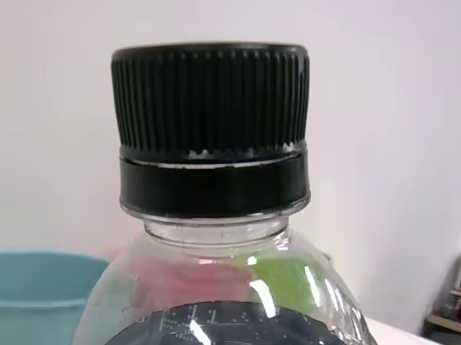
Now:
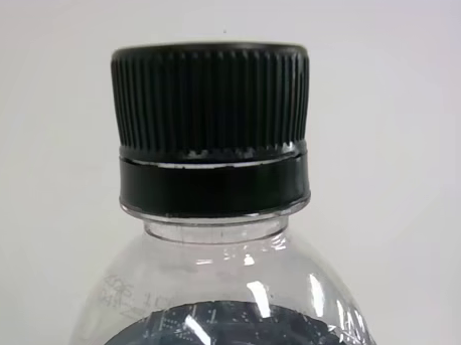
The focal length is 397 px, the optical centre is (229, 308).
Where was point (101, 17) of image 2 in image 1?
out of view
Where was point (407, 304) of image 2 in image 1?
[317, 153]
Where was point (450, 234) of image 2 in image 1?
[353, 106]
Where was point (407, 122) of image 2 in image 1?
[314, 5]
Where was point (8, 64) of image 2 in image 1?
out of view
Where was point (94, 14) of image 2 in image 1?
out of view
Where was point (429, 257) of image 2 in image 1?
[335, 120]
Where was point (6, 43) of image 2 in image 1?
out of view
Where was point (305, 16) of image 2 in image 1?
out of view
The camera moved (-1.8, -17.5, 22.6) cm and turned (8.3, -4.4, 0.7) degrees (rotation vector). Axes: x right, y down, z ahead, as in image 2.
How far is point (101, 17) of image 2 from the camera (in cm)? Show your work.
In image 1: out of view, so can't triangulate
Estimated depth ≈ 27.1 cm
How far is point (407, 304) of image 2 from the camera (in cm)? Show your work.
In image 1: (317, 153)
Lens distortion: small
With the camera's turn undone = (317, 153) rotated by (-8.3, 4.4, -0.7) degrees = (343, 213)
Parallax in y = 213 - 304 = -91 px
Pixels from centre = 213 - 308 = -95 px
Depth = (focal length · move down - pixels from centre · move ahead) / parallax = (397 · (-17.5) - (-95) · 22.6) / (-91) = (-6947.5 - (-2147)) / (-91) = -4800.5 / (-91) = 52.8 cm
